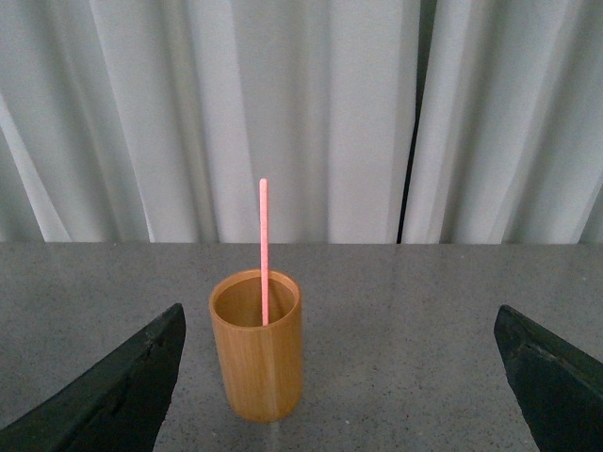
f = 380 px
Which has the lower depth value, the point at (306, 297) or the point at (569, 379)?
The point at (569, 379)

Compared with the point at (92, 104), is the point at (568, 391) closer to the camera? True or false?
True

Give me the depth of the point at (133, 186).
24.2 inches

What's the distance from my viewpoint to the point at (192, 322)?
19.1 inches

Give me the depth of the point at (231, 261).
23.8 inches

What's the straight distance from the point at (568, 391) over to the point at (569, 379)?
0.1 inches

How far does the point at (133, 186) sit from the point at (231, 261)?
8.0 inches

